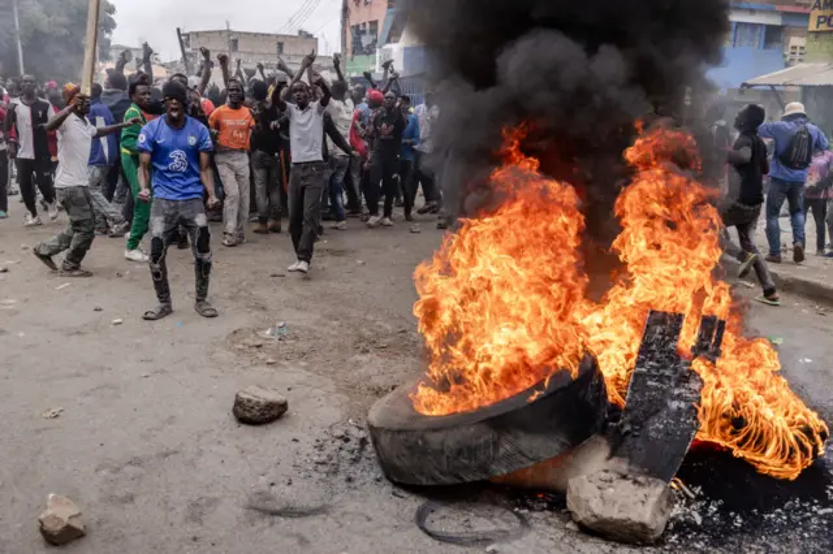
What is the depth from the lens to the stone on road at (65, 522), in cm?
316.5
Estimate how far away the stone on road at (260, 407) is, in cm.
442.6
